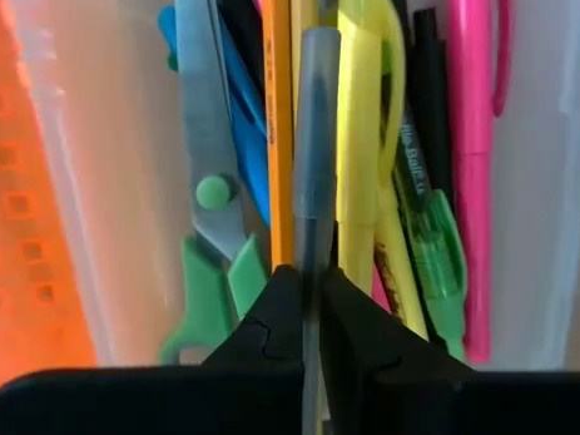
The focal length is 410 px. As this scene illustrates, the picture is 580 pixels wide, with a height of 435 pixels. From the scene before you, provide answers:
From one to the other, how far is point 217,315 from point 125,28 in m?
0.092

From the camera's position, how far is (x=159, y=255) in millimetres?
137

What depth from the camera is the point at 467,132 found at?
117 millimetres

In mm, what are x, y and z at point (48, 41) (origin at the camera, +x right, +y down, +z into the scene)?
(-72, -52, 118)

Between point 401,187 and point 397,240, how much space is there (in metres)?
0.016

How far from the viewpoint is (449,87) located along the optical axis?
11.7cm

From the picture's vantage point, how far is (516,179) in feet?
0.461

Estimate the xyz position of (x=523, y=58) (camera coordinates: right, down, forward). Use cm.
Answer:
(7.4, -5.0, 13.0)

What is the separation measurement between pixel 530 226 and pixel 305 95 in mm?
103

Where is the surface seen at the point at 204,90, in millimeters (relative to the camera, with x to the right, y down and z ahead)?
(-24, -35, 113)

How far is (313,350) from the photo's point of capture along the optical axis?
0.324 ft

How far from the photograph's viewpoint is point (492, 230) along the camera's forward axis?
0.145m

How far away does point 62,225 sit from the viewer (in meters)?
0.139

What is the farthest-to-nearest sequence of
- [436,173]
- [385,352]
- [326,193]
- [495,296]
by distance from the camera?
[495,296]
[436,173]
[326,193]
[385,352]

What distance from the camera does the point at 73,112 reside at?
0.123 m

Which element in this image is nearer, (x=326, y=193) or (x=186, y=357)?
(x=326, y=193)

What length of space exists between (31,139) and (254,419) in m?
0.133

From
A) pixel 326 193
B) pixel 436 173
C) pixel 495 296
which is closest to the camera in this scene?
pixel 326 193

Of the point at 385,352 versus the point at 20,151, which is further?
the point at 20,151

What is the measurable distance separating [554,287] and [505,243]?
0.089ft

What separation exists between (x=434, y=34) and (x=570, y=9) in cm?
5.2

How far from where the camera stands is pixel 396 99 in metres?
0.105

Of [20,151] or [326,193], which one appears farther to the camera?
[20,151]
